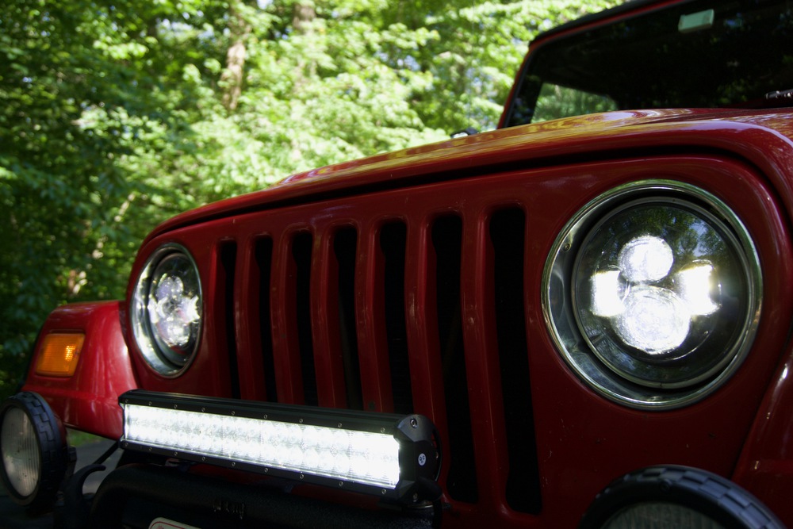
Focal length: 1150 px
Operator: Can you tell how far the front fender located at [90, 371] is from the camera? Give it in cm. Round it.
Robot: 153 cm
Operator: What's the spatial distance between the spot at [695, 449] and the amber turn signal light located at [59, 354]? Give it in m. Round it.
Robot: 0.95 m
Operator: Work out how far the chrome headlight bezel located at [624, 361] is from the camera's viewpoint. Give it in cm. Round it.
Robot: 106 cm
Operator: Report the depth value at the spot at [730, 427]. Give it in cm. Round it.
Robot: 99 cm
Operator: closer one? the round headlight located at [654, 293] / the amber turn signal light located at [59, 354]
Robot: the round headlight
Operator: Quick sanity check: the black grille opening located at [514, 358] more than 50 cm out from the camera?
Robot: yes
